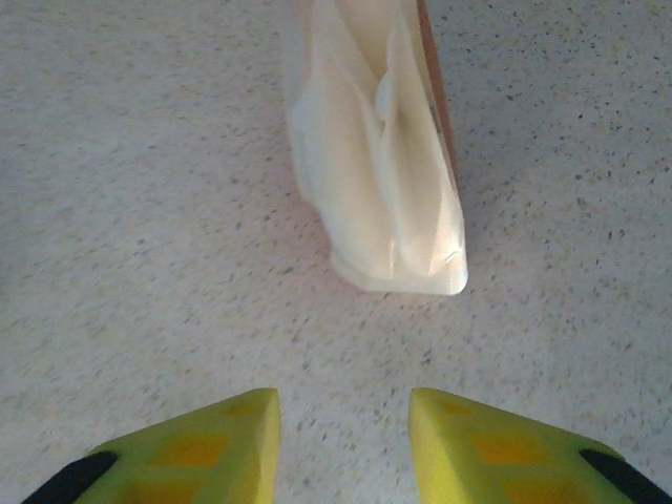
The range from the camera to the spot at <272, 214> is 27.5 cm.
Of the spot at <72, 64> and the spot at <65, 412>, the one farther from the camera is the spot at <72, 64>.
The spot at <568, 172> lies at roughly 25.1 cm from the camera.
